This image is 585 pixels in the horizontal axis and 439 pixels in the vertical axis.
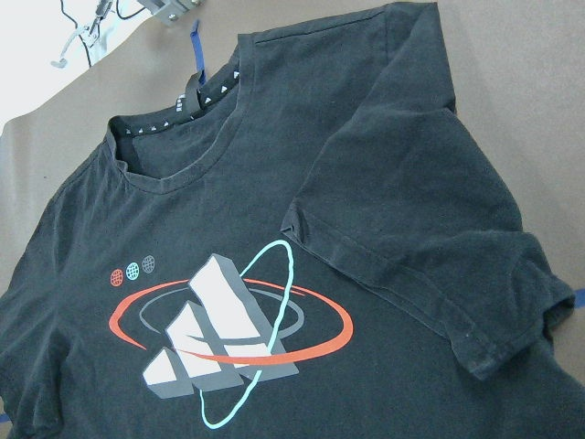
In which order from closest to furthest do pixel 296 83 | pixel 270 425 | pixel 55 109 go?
pixel 270 425 < pixel 296 83 < pixel 55 109

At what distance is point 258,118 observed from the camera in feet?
1.254

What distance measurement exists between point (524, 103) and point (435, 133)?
0.059 metres

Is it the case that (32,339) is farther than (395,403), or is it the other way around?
(32,339)

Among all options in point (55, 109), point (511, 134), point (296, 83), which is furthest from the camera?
point (55, 109)

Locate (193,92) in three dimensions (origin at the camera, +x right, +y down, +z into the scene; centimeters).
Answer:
(-9.9, -12.4, 41.8)

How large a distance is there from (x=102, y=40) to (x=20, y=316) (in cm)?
47.5

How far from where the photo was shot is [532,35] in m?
0.280

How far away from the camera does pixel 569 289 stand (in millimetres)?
226

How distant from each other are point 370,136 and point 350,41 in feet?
0.304

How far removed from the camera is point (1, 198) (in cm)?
59.9

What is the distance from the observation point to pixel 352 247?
30.6 centimetres

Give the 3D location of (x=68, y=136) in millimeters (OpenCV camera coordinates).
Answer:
(-289, -104, 542)

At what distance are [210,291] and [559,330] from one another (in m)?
0.262

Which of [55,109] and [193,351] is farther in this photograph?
[55,109]

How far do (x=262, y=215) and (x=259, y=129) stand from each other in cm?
8.0

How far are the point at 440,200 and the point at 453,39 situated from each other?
12.3cm

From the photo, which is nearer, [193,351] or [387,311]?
[387,311]

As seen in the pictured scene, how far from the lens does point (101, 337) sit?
17.16 inches

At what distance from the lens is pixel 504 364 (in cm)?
24.1

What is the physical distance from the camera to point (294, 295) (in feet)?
1.089

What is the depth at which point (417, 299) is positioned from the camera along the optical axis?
0.905 feet

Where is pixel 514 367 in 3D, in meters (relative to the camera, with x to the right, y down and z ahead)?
(0.124, 0.084, 0.238)
